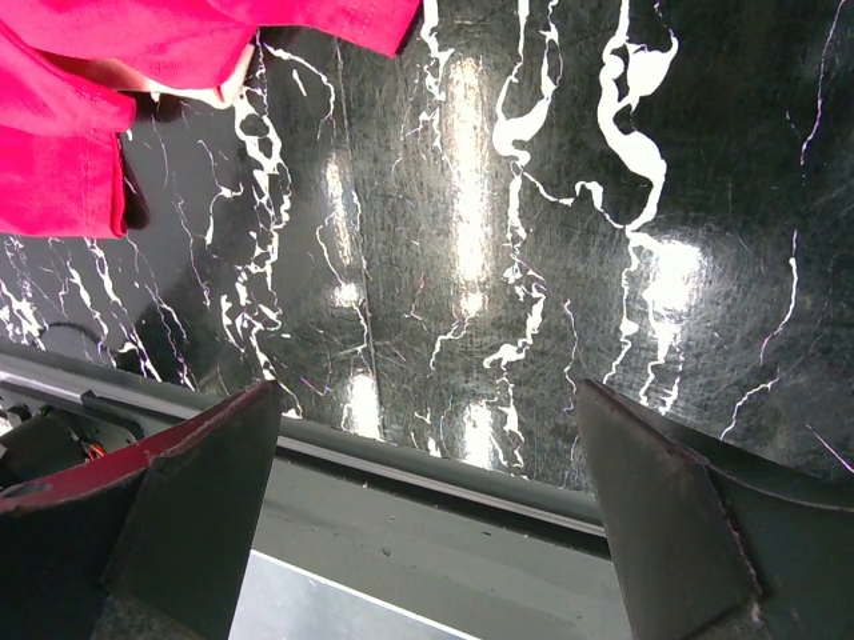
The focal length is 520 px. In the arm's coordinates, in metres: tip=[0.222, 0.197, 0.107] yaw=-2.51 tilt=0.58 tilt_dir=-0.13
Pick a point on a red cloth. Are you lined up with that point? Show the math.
Red cloth: at (60, 120)
Spot straight below the gripper: (524, 275)
Gap right in the image ≈ -0.223 m
Gap up in the image ≈ 0.061 m
Image right, in the arm's axes = (cos(yaw), sin(yaw)) = (cos(-2.51), sin(-2.51)) = (-0.807, -0.590)
Image up, in the arm's axes = (-sin(yaw), cos(yaw)) = (0.590, -0.807)
Move = gap right × image right + gap up × image up = -0.223 × (-0.807, -0.590) + 0.061 × (0.590, -0.807) = (0.216, 0.082) m
Goal = tip + move = (0.222, 0.197) + (0.216, 0.082) = (0.438, 0.279) m
Distance to move = √(0.216² + 0.082²) = 0.231 m
Lined up (within 0.02 m)? 0.231 ≥ 0.02, so no
